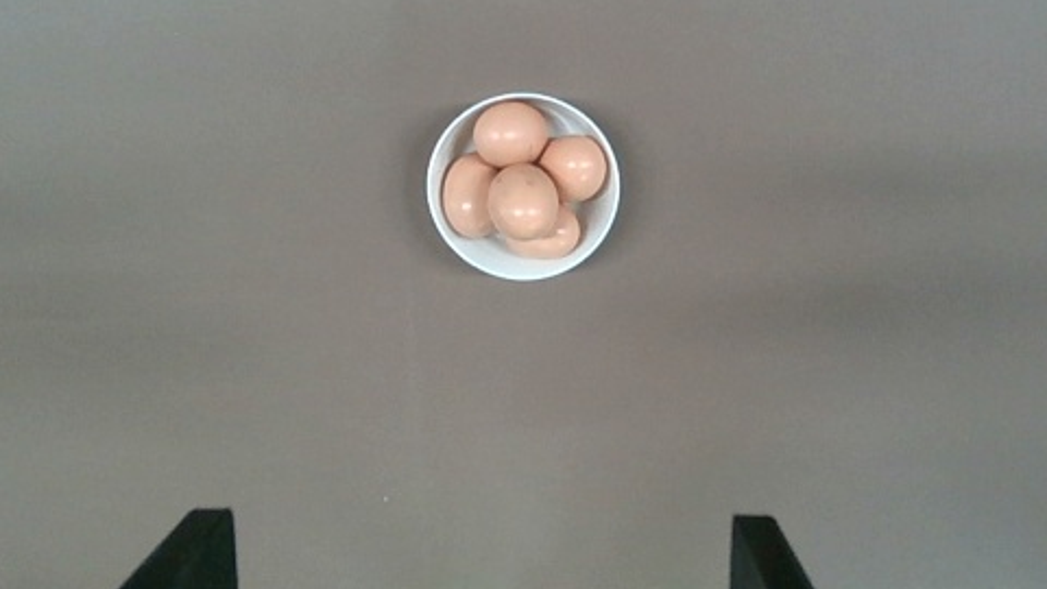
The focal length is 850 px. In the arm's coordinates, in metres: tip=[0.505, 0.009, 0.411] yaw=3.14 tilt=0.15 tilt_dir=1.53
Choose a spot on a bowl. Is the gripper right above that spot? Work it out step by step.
Bowl: pixel (522, 188)
Going straight down, the gripper lands at: (525, 166)
Error right in the picture ≈ -0.002 m
Error up in the picture ≈ -0.011 m
Picture right, in the arm's axes = (cos(yaw), sin(yaw)) = (cos(3.14), sin(3.14)) = (-1.000, 0.002)
Picture up, in the arm's axes = (-sin(yaw), cos(yaw)) = (-0.002, -1.000)
Move = error right × picture right + error up × picture up = -0.002 × (-1.000, 0.002) + (-0.011) × (-0.002, -1.000) = (0.002, 0.011) m
Target = tip + move = (0.505, 0.009) + (0.002, 0.011) = (0.507, 0.020) m
Distance to move = √(0.002² + 0.011²) = 0.011 m
Lined up (within 0.02 m)? 0.011 < 0.02, so yes
